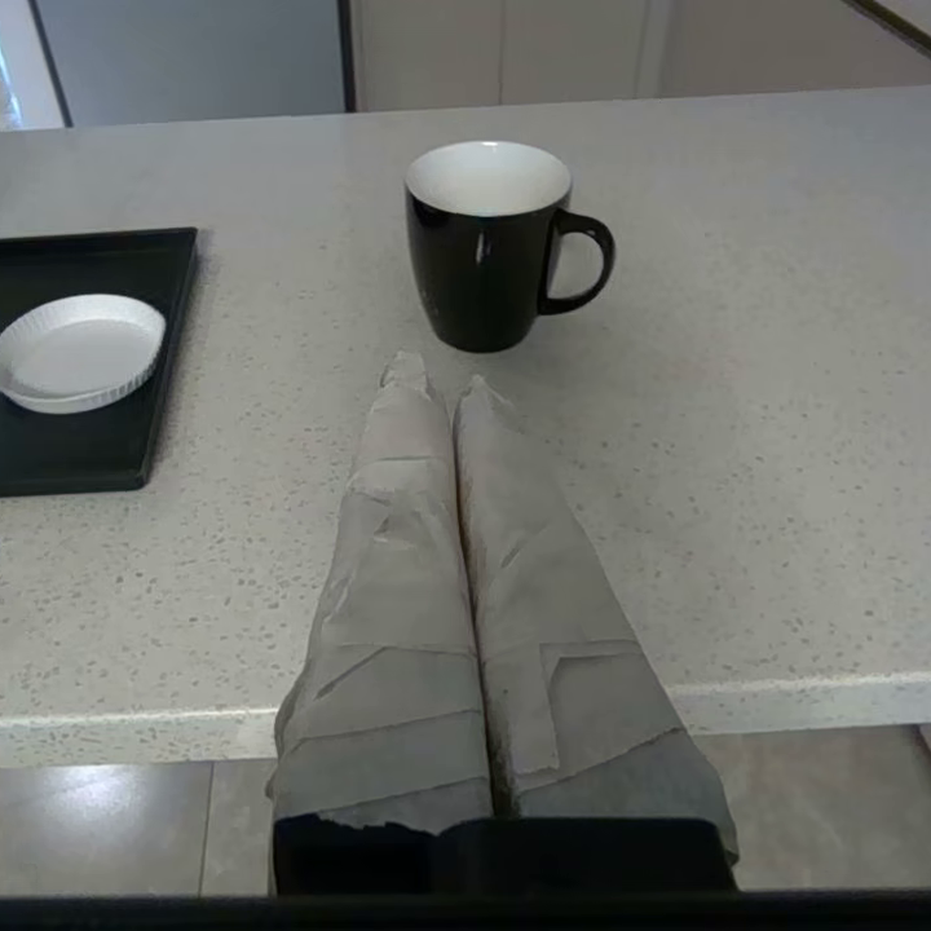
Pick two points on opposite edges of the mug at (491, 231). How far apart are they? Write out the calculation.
Physical size ≈ 11.0 cm
Endpoints: (441, 147), (542, 316)
Apparent size = √((542 - 441)² + (316 - 147)²) = 197 px
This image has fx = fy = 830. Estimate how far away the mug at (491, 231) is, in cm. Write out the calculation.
Distance = focal length × physical size / apparent size = 830 × 11.0 / 197 = 46.3 cm
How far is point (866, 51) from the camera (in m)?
1.08
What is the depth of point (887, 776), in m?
1.11
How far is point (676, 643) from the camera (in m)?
0.34
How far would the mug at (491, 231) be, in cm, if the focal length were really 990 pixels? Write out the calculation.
Distance = focal length × physical size / apparent size = 990 × 11.0 / 197 = 55.3 cm
